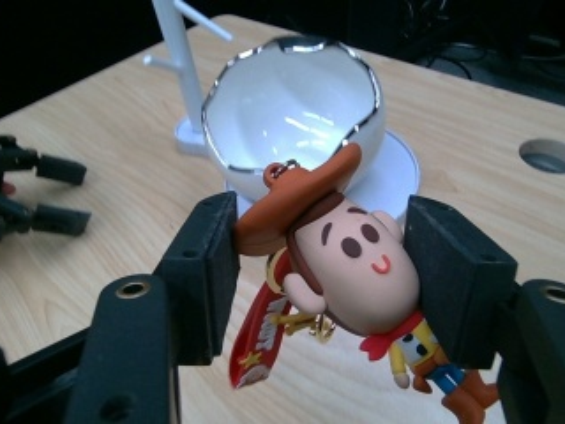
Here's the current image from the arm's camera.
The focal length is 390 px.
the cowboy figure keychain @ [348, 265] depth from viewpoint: 8.6 centimetres
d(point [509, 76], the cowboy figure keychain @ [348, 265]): 187.8 centimetres
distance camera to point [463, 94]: 41.4 centimetres
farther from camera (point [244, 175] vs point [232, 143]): Point [232, 143]
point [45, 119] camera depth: 48.0 centimetres
